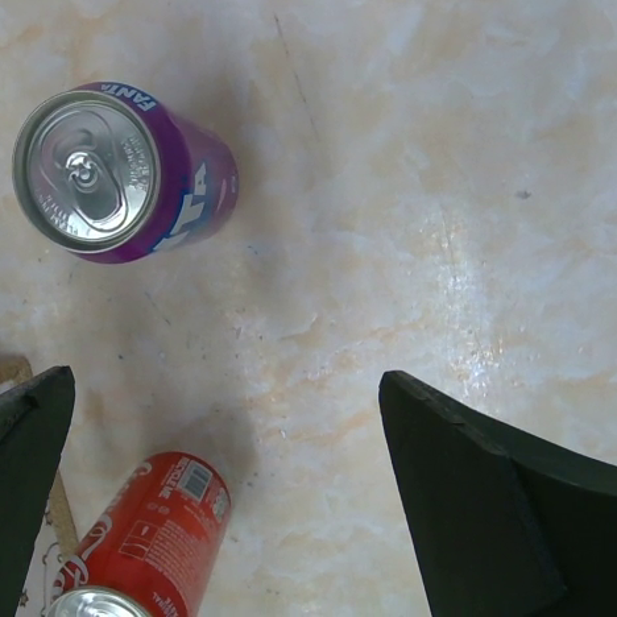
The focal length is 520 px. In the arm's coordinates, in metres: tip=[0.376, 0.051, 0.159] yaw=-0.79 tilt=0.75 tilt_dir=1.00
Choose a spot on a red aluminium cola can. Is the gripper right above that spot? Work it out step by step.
Red aluminium cola can: pixel (144, 560)
Spot straight below the gripper: (281, 304)
Offset right in the image ≈ -0.046 m
Offset up in the image ≈ -0.098 m
Image right, in the arm's axes = (cos(yaw), sin(yaw)) = (cos(-0.79), sin(-0.79)) = (0.704, -0.710)
Image up, in the arm's axes = (-sin(yaw), cos(yaw)) = (0.710, 0.704)
Move = offset right × image right + offset up × image up = -0.046 × (0.704, -0.710) + (-0.098) × (0.710, 0.704) = (-0.102, -0.036) m
Target = tip + move = (0.376, 0.051) + (-0.102, -0.036) = (0.274, 0.015) m
Distance to move = √((-0.102)² + (-0.036)²) = 0.108 m
Lined up (within 0.02 m)? 0.108 ≥ 0.02, so no
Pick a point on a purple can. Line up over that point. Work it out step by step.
Purple can: pixel (121, 181)
Spot straight below the gripper: (281, 304)
Offset right in the image ≈ -0.042 m
Offset up in the image ≈ 0.057 m
Image right, in the arm's axes = (cos(yaw), sin(yaw)) = (cos(-0.79), sin(-0.79)) = (0.704, -0.710)
Image up, in the arm's axes = (-sin(yaw), cos(yaw)) = (0.710, 0.704)
Move = offset right × image right + offset up × image up = -0.042 × (0.704, -0.710) + 0.057 × (0.710, 0.704) = (0.011, 0.070) m
Target = tip + move = (0.376, 0.051) + (0.011, 0.070) = (0.387, 0.121) m
Distance to move = √(0.011² + 0.070²) = 0.071 m
Lined up before moving (within 0.02 m)? 0.071 ≥ 0.02, so no
